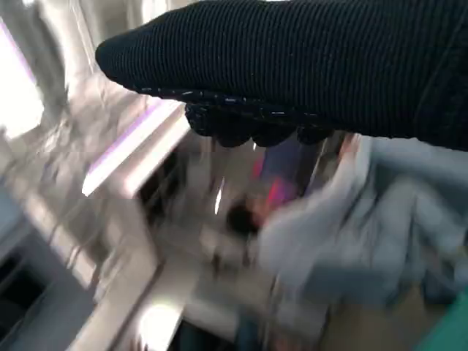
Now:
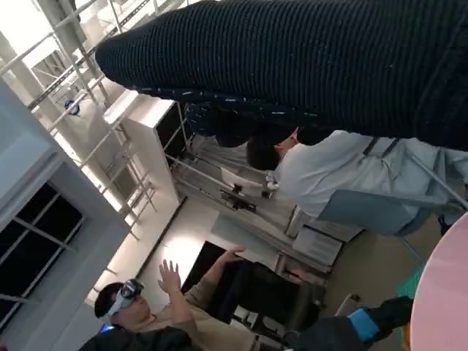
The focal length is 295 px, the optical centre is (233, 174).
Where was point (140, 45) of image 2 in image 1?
on the gripper
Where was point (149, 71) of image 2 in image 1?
on the gripper
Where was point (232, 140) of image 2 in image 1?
on the gripper
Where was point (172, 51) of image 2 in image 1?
on the gripper
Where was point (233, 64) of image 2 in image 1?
on the gripper
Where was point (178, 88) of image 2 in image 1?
on the gripper
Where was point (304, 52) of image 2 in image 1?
on the gripper
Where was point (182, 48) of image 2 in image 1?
on the gripper
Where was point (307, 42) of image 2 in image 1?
on the gripper
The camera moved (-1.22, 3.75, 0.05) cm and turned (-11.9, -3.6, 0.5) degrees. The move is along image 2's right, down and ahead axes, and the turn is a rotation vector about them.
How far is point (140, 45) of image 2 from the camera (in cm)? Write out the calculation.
Match in image 1: it moves with the camera, so can't triangulate
Depth ≈ 7.9 cm
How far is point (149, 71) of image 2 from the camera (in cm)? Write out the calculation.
Match in image 1: it moves with the camera, so can't triangulate
Depth ≈ 8.0 cm
